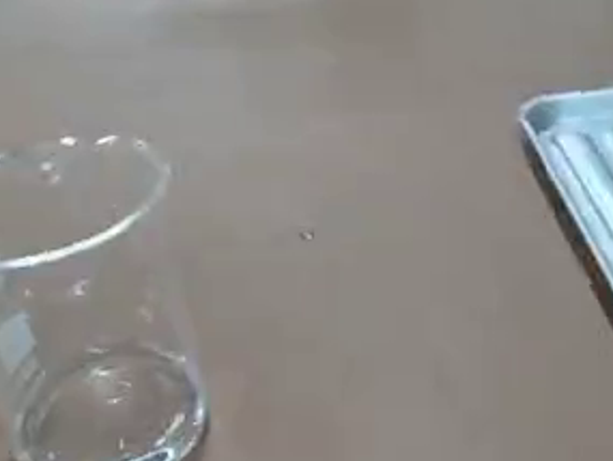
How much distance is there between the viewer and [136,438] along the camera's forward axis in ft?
0.893

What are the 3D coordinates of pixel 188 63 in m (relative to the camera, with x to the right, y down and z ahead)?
(-0.085, -0.119, 0.609)

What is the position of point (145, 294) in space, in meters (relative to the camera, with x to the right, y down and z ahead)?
(-0.052, 0.021, 0.267)

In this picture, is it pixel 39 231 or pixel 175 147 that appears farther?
pixel 175 147

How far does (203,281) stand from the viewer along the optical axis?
371 millimetres

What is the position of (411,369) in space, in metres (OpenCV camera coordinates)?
(0.039, 0.052, 0.308)

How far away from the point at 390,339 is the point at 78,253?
0.138 m

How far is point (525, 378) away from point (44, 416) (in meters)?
0.167

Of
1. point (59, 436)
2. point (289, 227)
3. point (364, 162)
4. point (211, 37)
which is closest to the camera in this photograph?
point (59, 436)

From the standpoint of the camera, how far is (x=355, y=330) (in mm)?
330

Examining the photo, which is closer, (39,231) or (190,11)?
(39,231)

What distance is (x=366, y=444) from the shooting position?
0.915 ft

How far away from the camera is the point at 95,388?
268 millimetres

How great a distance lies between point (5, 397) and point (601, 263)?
23.3cm

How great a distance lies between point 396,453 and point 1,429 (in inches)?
5.74

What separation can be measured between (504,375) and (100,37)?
1.613ft

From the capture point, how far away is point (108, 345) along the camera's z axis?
264 millimetres

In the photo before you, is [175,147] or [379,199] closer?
[379,199]

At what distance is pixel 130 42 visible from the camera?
0.665m

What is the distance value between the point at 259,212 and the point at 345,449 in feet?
0.548

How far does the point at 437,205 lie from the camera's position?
407mm

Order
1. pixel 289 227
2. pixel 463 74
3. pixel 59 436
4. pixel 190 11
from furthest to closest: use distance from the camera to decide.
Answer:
1. pixel 190 11
2. pixel 463 74
3. pixel 289 227
4. pixel 59 436

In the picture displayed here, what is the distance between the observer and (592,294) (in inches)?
13.20
